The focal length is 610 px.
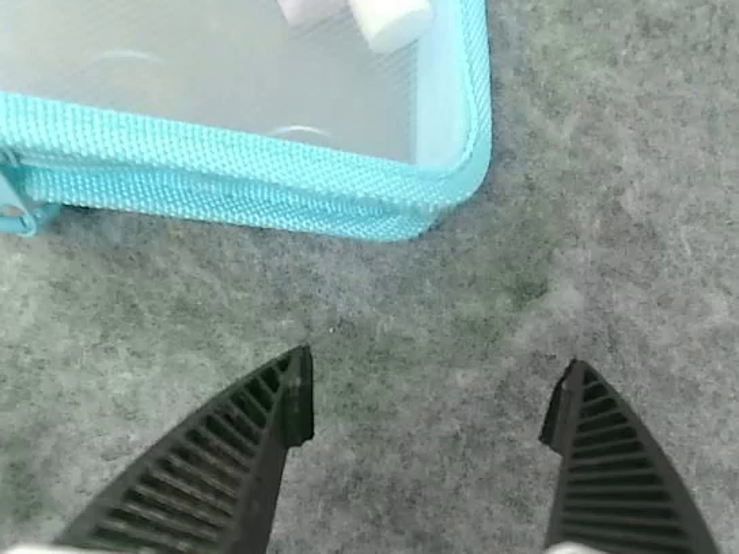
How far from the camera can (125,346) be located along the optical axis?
0.479 ft

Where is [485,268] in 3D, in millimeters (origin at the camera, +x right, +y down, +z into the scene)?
(32, -2, 170)

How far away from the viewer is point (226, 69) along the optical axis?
168 mm

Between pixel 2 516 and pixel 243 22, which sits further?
pixel 243 22

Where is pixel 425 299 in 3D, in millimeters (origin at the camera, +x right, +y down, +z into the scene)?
(15, 6, 164)

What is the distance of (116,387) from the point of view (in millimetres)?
144

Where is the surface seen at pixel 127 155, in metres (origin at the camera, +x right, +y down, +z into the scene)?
(-0.046, -0.023, 0.115)

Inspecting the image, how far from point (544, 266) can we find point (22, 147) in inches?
5.13

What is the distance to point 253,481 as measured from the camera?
9.6 centimetres

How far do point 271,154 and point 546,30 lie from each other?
0.382 feet

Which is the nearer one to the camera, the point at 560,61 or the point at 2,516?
the point at 2,516

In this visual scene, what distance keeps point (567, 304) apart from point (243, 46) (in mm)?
116

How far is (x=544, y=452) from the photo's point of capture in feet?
0.525

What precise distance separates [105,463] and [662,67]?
0.655 feet

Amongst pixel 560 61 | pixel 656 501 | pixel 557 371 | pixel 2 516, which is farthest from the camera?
pixel 560 61

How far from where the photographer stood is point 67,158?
0.398ft

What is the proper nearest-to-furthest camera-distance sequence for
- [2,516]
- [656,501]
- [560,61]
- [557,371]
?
[656,501] → [2,516] → [557,371] → [560,61]

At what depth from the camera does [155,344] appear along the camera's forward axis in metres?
0.148

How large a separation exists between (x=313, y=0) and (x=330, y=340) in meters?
0.093

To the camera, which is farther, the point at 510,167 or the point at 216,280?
the point at 510,167

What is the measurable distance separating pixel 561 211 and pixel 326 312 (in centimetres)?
7.6

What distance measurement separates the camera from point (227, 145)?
0.399 ft

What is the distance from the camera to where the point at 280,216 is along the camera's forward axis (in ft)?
0.476
